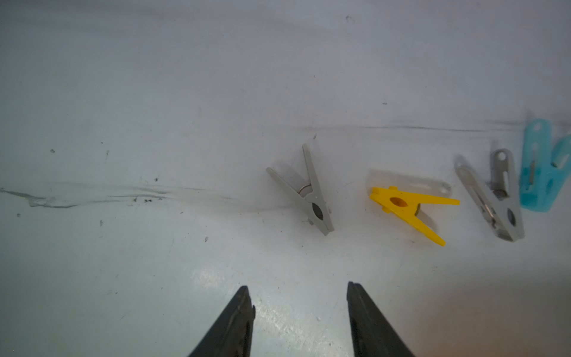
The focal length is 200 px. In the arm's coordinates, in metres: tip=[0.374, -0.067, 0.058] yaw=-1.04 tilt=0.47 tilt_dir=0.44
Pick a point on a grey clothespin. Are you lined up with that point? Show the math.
Grey clothespin: pixel (310, 202)
Going straight down, the gripper lands at: (290, 256)
Offset right in the picture ≈ 0.014 m
Offset up in the picture ≈ 0.035 m
Picture right, in the arm's axes = (cos(yaw), sin(yaw)) = (cos(-1.04), sin(-1.04)) = (0.506, -0.862)
Picture up, in the arm's axes = (-sin(yaw), cos(yaw)) = (0.862, 0.506)
Move = offset right × picture right + offset up × picture up = 0.014 × (0.506, -0.862) + 0.035 × (0.862, 0.506) = (0.037, 0.006) m
Goal = tip + move = (0.374, -0.067) + (0.037, 0.006) = (0.411, -0.061) m
Distance to move = √(0.037² + 0.006²) = 0.037 m
Lined up (within 0.02 m)? 0.037 ≥ 0.02, so no
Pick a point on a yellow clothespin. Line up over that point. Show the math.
Yellow clothespin: pixel (399, 202)
Going straight down, the gripper lands at: (290, 256)
Offset right in the picture ≈ 0.072 m
Offset up in the picture ≈ 0.036 m
Picture right, in the arm's axes = (cos(yaw), sin(yaw)) = (cos(-1.04), sin(-1.04)) = (0.506, -0.862)
Picture up, in the arm's axes = (-sin(yaw), cos(yaw)) = (0.862, 0.506)
Move = offset right × picture right + offset up × picture up = 0.072 × (0.506, -0.862) + 0.036 × (0.862, 0.506) = (0.067, -0.044) m
Goal = tip + move = (0.374, -0.067) + (0.067, -0.044) = (0.441, -0.111) m
Distance to move = √(0.067² + (-0.044)²) = 0.080 m
Lined up before the move (within 0.02 m)? 0.080 ≥ 0.02, so no
